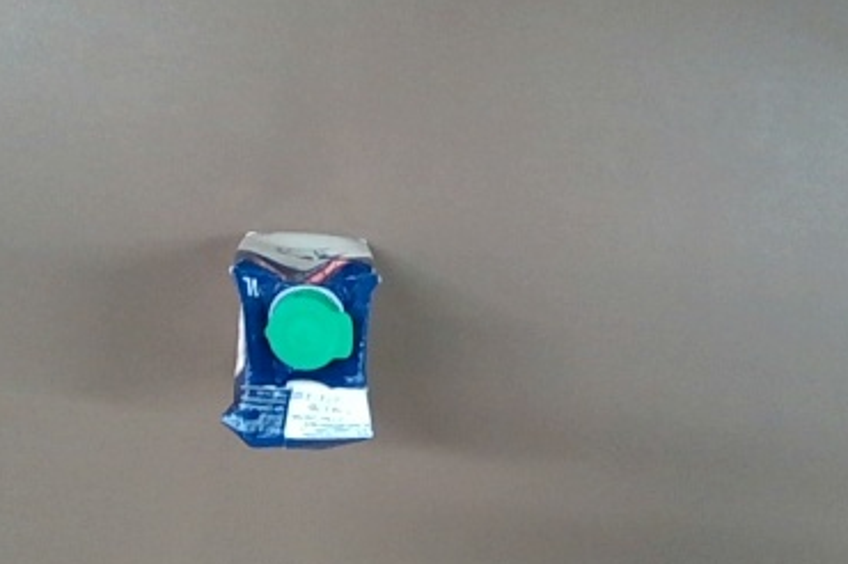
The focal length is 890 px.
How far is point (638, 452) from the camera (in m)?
0.568
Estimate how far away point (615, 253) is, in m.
0.554
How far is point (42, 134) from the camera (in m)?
0.540
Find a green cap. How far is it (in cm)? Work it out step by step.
Pixel: (310, 329)
Opposite edges: (267, 329), (354, 329)
Span in pixels = 354 - 267 = 87 px
Actual span ≈ 3.5 cm
Distance = focal length * actual span / span in pixels = 890 * 3.5 / 87 = 35.8 cm
